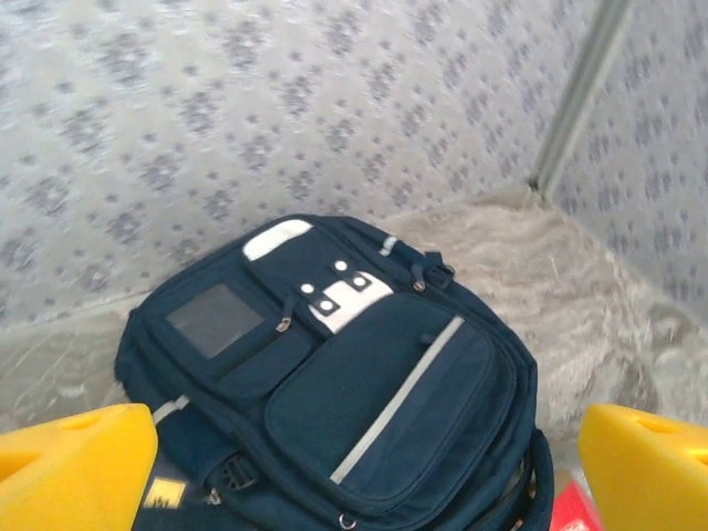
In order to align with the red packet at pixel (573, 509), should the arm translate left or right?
right
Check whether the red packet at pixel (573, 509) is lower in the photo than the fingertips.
yes
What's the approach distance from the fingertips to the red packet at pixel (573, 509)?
~20.9 cm
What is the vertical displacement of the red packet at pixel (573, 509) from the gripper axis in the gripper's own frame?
down 32.3 cm
